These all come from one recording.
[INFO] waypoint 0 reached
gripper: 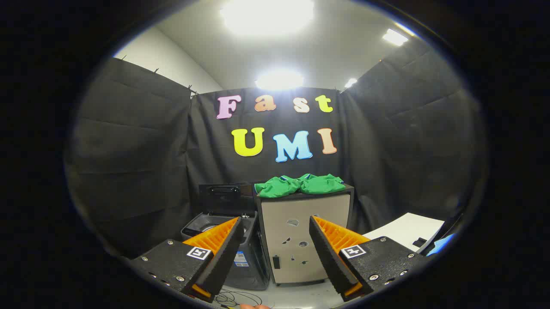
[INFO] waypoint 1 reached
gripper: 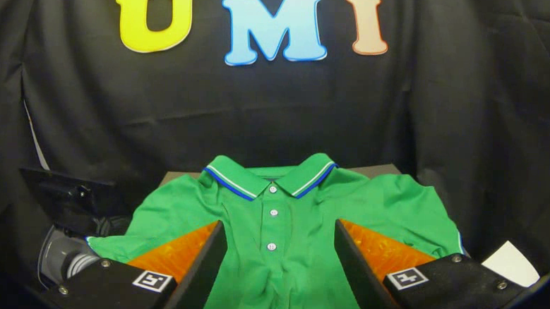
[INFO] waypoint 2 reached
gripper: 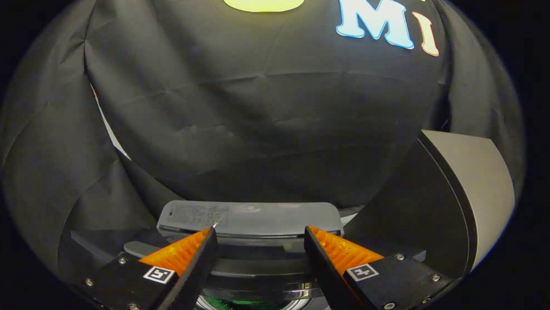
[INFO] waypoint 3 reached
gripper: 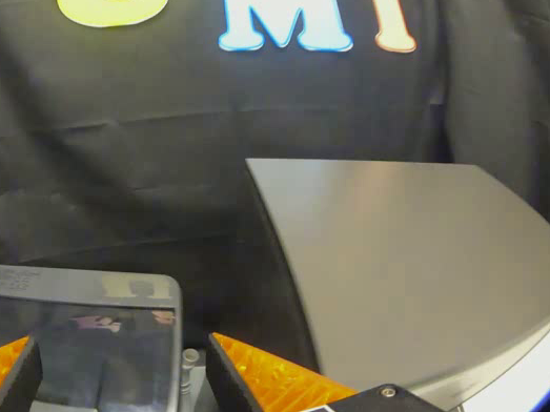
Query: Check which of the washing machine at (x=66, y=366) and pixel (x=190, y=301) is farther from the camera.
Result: Pixel (x=190, y=301)
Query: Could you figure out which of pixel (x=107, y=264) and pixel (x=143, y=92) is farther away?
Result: Pixel (x=107, y=264)
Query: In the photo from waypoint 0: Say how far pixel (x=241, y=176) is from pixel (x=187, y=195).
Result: 0.56 m
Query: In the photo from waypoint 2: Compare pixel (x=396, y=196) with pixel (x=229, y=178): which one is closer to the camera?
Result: Pixel (x=396, y=196)
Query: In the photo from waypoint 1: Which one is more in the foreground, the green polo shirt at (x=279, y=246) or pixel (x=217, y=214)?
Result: The green polo shirt at (x=279, y=246)
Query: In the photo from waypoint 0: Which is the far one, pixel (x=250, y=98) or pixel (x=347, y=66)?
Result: Pixel (x=347, y=66)
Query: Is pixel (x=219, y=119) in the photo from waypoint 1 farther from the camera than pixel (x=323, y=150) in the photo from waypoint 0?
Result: No
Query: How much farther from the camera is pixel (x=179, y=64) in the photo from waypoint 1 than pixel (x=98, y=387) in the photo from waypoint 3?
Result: 0.39 m
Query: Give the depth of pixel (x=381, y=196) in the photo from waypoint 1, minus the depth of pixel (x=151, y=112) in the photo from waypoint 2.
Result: -0.25 m
